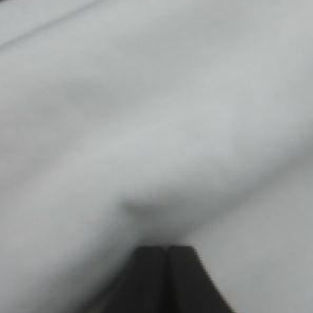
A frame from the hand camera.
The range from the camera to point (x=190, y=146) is 4.7 inches.
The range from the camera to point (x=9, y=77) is 4.5 inches.
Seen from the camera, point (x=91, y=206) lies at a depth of 4.4 inches.
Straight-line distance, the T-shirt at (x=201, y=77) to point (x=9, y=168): 1.9 inches.
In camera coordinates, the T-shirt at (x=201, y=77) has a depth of 4.9 inches.
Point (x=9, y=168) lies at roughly 4.4 inches from the camera.
